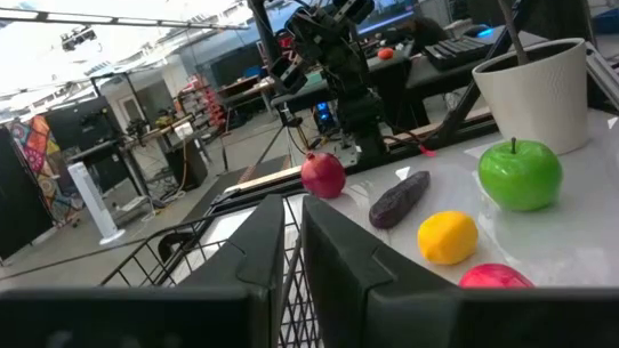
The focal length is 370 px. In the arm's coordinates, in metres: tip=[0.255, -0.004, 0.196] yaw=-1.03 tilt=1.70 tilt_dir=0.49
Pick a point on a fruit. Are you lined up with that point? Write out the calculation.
Fruit: pixel (521, 170)
Where the gripper would land if lowered vertically: below the image
Offset right in the image: about 0.190 m
Offset up in the image: about 0.218 m
Image right, in the arm's axes = (cos(yaw), sin(yaw)) = (cos(-1.03), sin(-1.03)) = (0.515, -0.857)
Image up, in the arm's axes = (-sin(yaw), cos(yaw)) = (0.857, 0.515)
Move = offset right * image right + offset up * image up = 0.190 * (0.515, -0.857) + 0.218 * (0.857, 0.515) = (0.285, -0.051) m
New position = tip + move = (0.255, -0.004) + (0.285, -0.051) = (0.540, -0.055) m
Length of the move = sqrt(0.285^2 + (-0.051)^2) = 0.290 m
Lined up (within 0.02 m)? 0.290 >= 0.02, so no
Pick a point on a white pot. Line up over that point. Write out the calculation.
White pot: pixel (533, 92)
Where the gripper would land if lowered vertically: below the image
Offset right in the image: about 0.266 m
Offset up in the image: about 0.294 m
Image right, in the arm's axes = (cos(yaw), sin(yaw)) = (cos(-1.03), sin(-1.03)) = (0.515, -0.857)
Image up, in the arm's axes = (-sin(yaw), cos(yaw)) = (0.857, 0.515)
Move = offset right * image right + offset up * image up = 0.266 * (0.515, -0.857) + 0.294 * (0.857, 0.515) = (0.389, -0.077) m
New position = tip + move = (0.255, -0.004) + (0.389, -0.077) = (0.644, -0.081) m
Length of the move = sqrt(0.389^2 + (-0.077)^2) = 0.397 m
Lined up before the move (within 0.02 m)? 0.397 >= 0.02, so no
